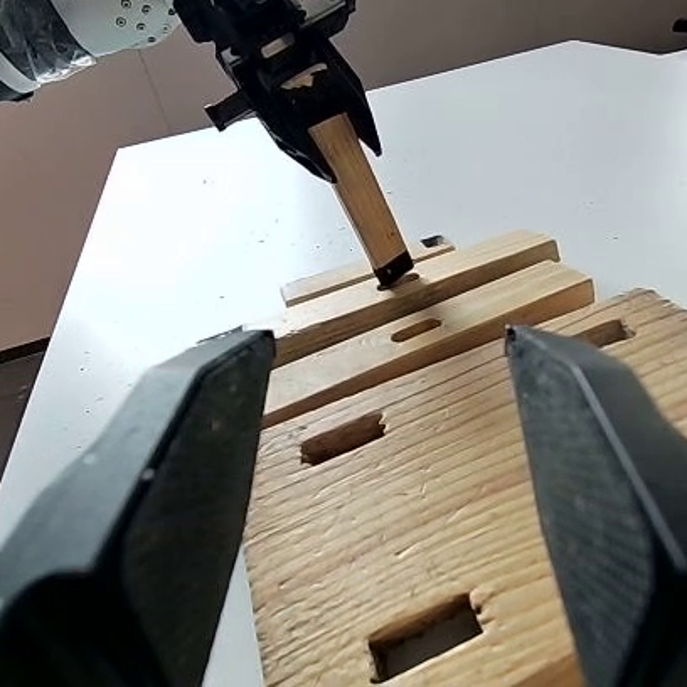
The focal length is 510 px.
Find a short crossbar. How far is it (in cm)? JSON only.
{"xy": [359, 189], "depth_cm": 28.8}
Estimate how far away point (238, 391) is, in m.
0.085
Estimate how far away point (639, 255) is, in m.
0.345
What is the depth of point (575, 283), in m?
0.279
